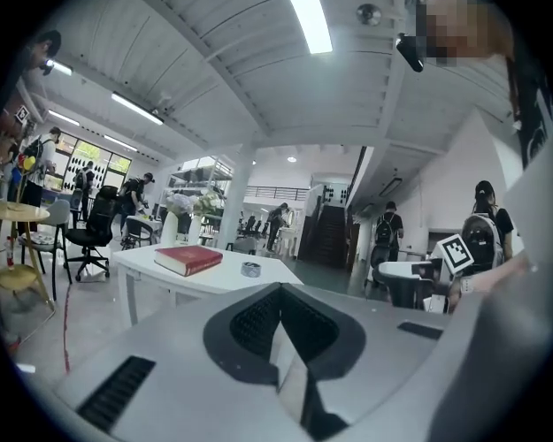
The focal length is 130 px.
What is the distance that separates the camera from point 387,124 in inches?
50.49

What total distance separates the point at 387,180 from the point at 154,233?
5587 millimetres

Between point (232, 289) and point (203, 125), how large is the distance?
3353 mm

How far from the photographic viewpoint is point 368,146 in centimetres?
177.2

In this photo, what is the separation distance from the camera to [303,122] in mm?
1992

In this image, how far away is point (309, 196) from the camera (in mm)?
3905

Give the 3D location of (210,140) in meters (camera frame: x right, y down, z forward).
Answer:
(-1.691, -2.055, 2.889)

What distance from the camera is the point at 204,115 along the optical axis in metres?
2.021

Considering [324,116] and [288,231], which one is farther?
[288,231]

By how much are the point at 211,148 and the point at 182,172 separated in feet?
3.594

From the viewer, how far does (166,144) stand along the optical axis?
305.9 cm

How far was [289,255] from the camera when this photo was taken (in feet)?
13.019

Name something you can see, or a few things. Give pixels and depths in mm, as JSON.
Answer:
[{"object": "tape", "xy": [250, 270], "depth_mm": 551}]

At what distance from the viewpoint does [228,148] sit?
2824mm

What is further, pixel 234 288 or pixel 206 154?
pixel 206 154

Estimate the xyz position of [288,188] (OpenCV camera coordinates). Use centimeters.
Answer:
(61.8, -174.3, 705.1)

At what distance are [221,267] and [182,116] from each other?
128.73 inches
